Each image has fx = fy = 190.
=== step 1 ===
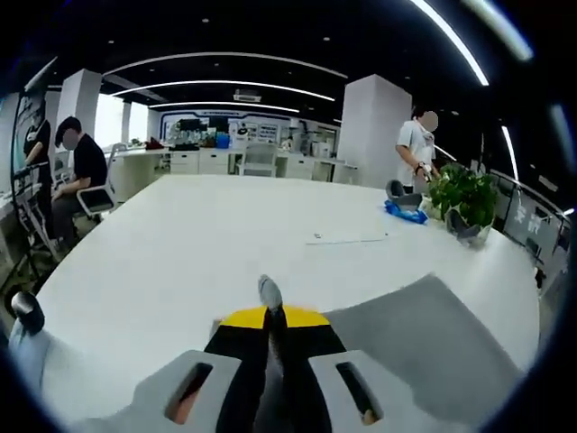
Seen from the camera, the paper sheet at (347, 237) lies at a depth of 0.40 metres.
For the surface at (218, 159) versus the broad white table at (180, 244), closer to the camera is the broad white table at (180, 244).
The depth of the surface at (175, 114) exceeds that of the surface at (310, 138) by 1.96 metres.
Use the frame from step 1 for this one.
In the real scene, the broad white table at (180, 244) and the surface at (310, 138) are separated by 3.47 metres, point to point.
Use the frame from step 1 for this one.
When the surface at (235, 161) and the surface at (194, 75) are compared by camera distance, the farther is the surface at (194, 75).
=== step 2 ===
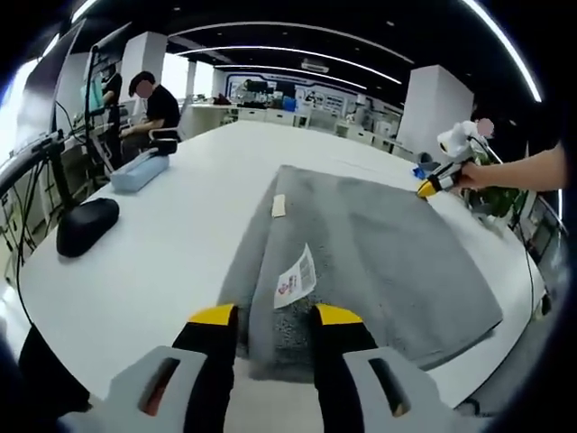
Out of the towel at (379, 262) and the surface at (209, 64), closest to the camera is the towel at (379, 262).
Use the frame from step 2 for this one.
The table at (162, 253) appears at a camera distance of 0.15 metres.
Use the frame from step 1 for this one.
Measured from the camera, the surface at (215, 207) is 0.47 metres away.
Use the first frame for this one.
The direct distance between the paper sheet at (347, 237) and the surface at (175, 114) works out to 7.34 metres.
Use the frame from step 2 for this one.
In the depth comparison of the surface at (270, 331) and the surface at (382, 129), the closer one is the surface at (270, 331).
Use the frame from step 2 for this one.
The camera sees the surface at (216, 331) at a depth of 0.08 metres.
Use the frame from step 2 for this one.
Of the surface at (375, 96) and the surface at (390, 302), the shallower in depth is the surface at (390, 302).
